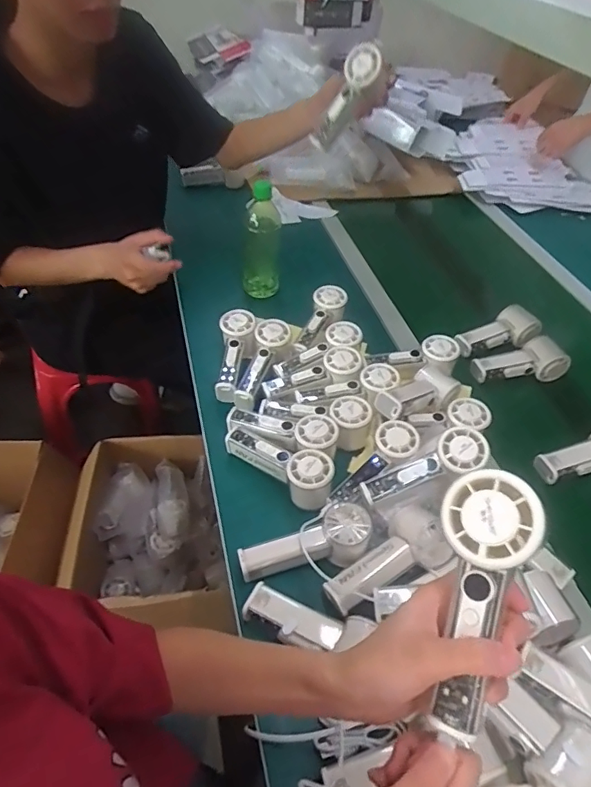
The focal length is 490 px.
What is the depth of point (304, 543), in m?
0.53
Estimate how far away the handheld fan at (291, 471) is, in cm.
63.6
